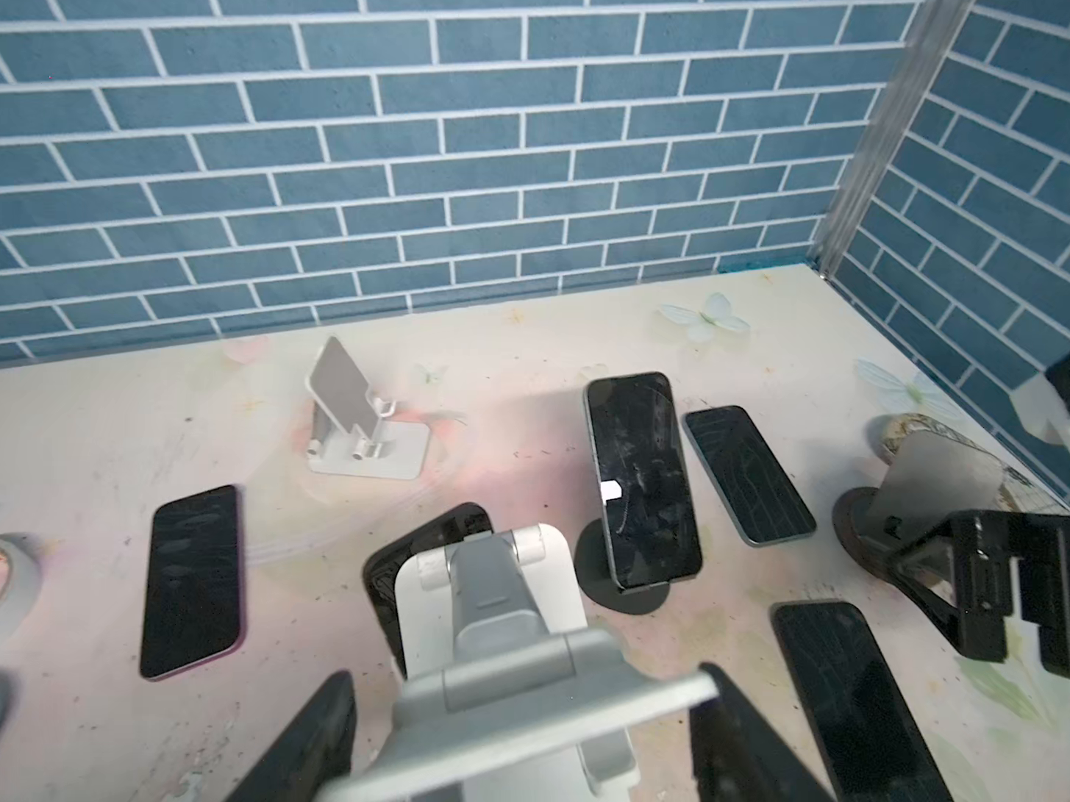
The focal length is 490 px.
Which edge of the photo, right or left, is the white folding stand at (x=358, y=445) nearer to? left
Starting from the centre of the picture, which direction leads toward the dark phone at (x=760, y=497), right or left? right
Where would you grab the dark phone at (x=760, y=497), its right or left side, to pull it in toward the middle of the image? left
